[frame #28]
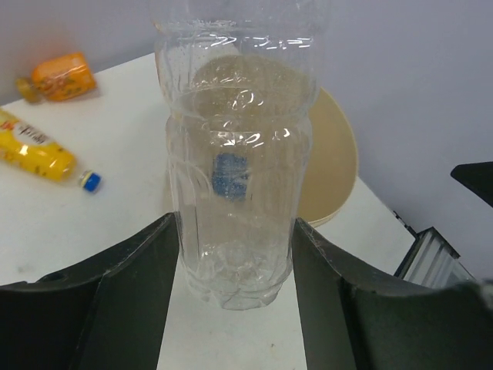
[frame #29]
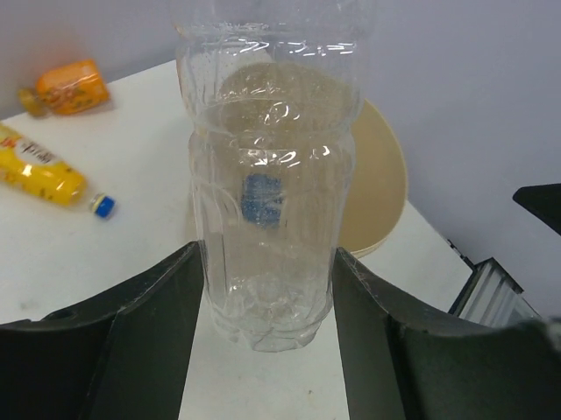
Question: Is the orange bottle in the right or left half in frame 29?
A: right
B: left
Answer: B

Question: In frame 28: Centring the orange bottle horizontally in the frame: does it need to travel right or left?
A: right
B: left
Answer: A

